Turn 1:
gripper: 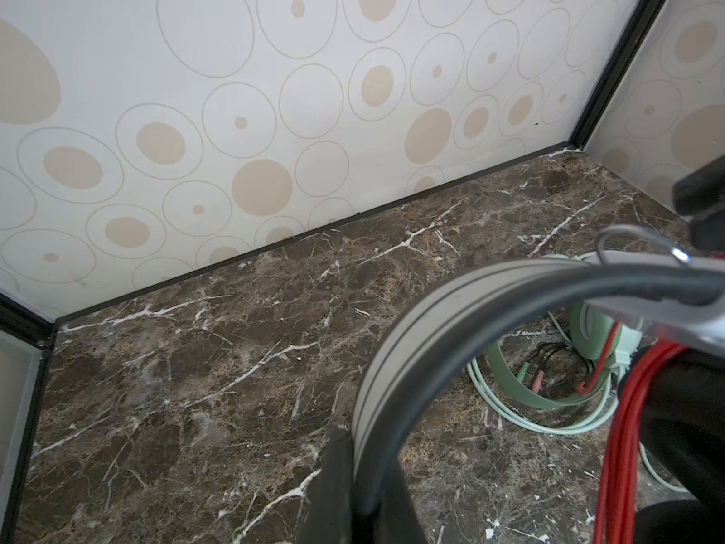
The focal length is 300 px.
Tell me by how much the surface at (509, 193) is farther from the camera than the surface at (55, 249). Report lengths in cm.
That's about 18 centimetres.
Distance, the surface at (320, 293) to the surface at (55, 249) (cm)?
That's roughly 41 centimetres.
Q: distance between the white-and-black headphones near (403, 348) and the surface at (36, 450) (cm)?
Around 58 centimetres, point to point.
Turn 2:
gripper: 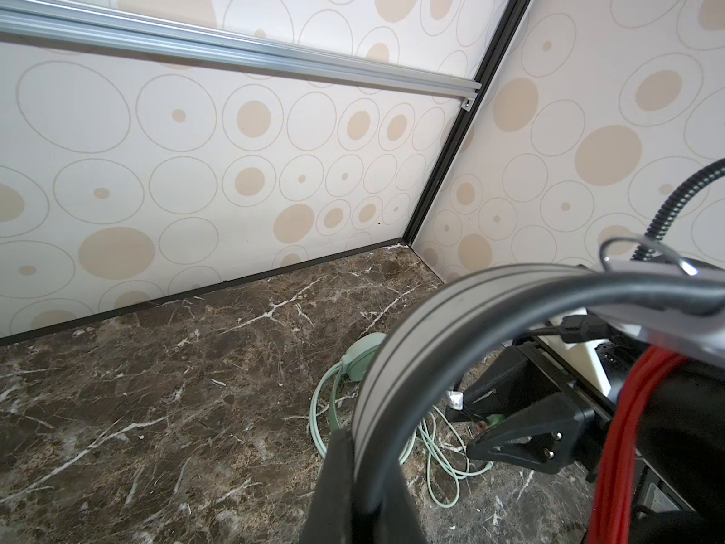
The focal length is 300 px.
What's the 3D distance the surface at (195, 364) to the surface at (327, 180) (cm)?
Somewhere around 43 centimetres.
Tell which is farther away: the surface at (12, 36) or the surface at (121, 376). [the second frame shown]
Farther: the surface at (121, 376)
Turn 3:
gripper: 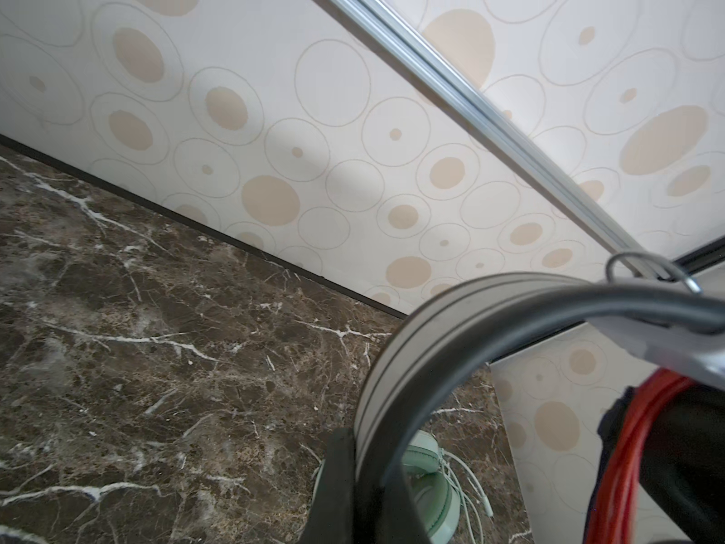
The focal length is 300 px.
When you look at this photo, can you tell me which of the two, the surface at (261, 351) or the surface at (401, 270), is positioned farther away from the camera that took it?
It would be the surface at (401, 270).
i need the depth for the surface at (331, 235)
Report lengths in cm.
About 62 centimetres.
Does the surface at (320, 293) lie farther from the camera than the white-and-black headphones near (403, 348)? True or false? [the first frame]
True
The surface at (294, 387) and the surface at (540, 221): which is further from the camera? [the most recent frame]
That's the surface at (540, 221).
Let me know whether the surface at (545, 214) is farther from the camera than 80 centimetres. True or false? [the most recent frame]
False
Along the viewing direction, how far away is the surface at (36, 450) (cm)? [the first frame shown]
Somewhere near 39 centimetres.
